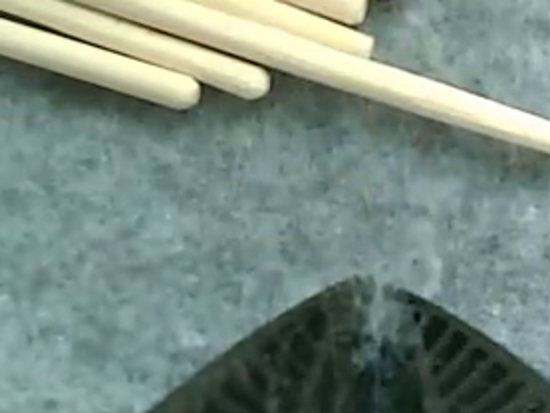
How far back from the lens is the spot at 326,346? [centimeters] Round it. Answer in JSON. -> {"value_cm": 11}
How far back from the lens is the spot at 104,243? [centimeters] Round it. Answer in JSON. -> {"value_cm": 15}
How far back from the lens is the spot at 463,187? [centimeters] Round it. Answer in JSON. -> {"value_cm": 14}
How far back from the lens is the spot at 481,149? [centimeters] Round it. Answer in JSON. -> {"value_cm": 14}
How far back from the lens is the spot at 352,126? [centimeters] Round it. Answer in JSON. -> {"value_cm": 14}
